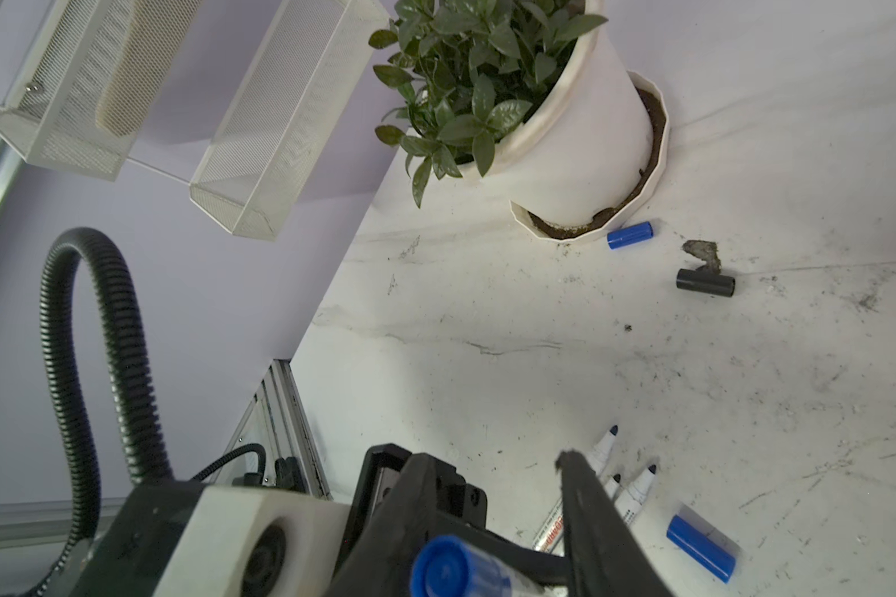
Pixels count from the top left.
Q: If y coordinates were measured upward from the bottom edge of the photo, which of the blue cap at 638,232 or the leafy green plant would have the smaller y?
A: the blue cap
Q: To slide the leafy green plant toward the blue cap at 638,232, which way do I push it, right or left, from the camera's view?
A: right
Q: Relative to the blue cap at 638,232, does the gripper go toward or away from it when sliding slightly right in the camera's view?
A: toward
Q: Scrolling through this picture from its lower end, which of the blue cap at 638,232 or the leafy green plant do you come across first?
A: the blue cap
